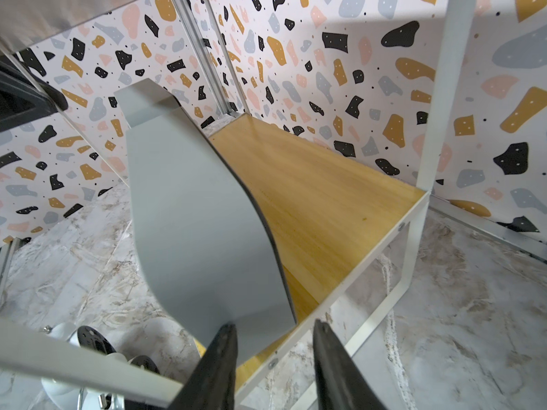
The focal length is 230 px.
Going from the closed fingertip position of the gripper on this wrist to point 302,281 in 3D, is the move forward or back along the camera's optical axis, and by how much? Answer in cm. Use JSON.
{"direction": "forward", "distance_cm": 6.6}

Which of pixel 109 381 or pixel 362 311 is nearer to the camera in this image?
pixel 109 381

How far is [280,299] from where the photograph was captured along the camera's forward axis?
4.00 inches

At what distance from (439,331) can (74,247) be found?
2.401 ft

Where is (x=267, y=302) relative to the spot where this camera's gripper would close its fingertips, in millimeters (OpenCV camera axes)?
(-4, -11, 3)

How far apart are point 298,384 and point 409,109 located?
1.231 feet

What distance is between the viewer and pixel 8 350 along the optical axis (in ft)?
0.177

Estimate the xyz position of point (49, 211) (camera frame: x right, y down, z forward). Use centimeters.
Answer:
(-67.3, 1.7, 69.2)

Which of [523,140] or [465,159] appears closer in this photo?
[523,140]

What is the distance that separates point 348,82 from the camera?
0.396 metres

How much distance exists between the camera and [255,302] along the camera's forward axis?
0.314 feet

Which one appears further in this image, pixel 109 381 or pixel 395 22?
pixel 395 22

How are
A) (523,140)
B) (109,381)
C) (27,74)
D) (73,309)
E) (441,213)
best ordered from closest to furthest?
1. (109,381)
2. (27,74)
3. (523,140)
4. (441,213)
5. (73,309)

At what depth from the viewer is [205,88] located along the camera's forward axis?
31.45 inches

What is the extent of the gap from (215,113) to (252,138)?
2.027 feet

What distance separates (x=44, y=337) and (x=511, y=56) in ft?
1.265

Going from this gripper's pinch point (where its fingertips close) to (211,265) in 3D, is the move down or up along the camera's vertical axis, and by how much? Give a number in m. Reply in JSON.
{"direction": "up", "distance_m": 0.030}

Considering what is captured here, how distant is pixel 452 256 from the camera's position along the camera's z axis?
0.978ft

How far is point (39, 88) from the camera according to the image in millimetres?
229

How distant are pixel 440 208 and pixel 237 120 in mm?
343

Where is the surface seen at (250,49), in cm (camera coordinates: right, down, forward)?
(-5.5, -35.4, 55.7)

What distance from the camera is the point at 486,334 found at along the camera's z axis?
24.0cm

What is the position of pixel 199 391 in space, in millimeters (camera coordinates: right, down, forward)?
(-20, 47, 62)

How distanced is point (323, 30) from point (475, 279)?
402 mm

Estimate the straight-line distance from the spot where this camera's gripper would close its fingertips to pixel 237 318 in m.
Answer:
0.018

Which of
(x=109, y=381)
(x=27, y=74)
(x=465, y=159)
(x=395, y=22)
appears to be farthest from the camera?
(x=465, y=159)

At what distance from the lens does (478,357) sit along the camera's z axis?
0.755ft
